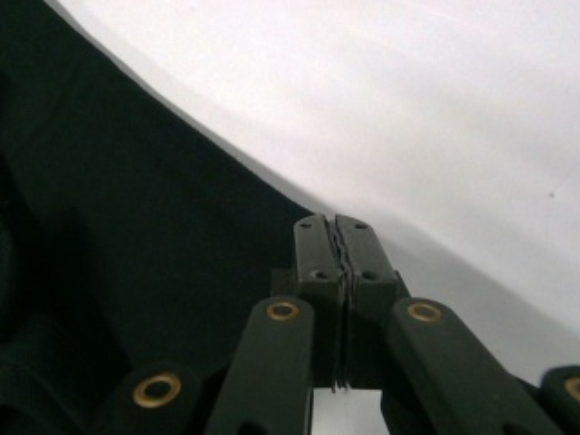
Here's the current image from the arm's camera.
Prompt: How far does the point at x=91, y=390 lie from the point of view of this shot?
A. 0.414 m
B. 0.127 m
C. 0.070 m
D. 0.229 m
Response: B.

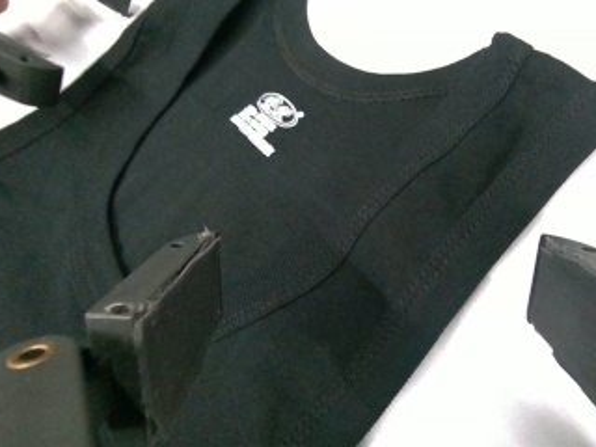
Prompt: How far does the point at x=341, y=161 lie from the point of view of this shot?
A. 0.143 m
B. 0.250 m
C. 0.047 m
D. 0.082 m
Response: A.

